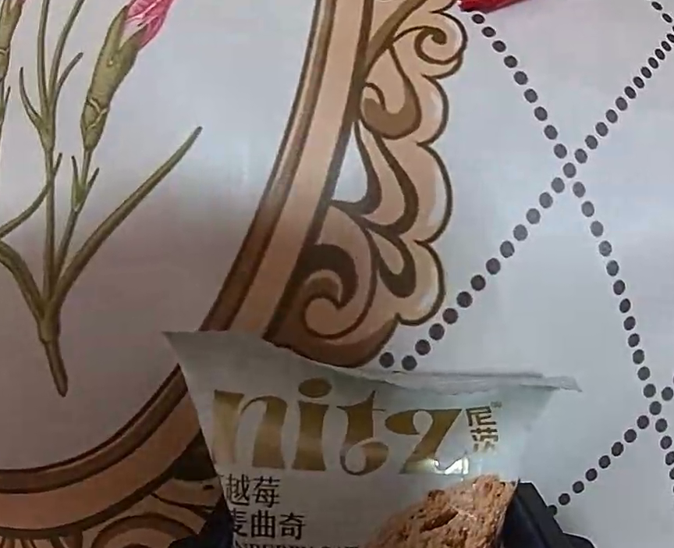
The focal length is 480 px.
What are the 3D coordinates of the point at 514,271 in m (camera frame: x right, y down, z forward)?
(0.038, -0.001, 0.098)

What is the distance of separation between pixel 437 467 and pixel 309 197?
0.198 ft

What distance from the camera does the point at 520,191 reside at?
9.8cm

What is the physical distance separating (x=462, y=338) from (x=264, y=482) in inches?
2.00

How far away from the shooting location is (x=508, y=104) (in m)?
0.098

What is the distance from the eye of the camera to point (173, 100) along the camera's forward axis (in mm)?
95

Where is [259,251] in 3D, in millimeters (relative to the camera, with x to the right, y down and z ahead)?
(-16, -5, 97)

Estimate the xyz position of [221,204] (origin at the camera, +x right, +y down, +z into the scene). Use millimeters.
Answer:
(-24, -15, 96)

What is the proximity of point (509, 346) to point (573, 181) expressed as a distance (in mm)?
41

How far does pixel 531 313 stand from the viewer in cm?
9.7

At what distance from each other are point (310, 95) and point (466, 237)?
4.5 centimetres

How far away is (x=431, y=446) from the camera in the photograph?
87 millimetres

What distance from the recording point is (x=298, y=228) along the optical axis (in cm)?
9.7

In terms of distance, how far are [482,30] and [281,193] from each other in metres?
0.060

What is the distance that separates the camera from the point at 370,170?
0.320ft

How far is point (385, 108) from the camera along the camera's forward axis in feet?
0.322

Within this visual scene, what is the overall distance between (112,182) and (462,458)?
0.309 ft

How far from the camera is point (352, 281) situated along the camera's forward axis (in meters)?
0.099
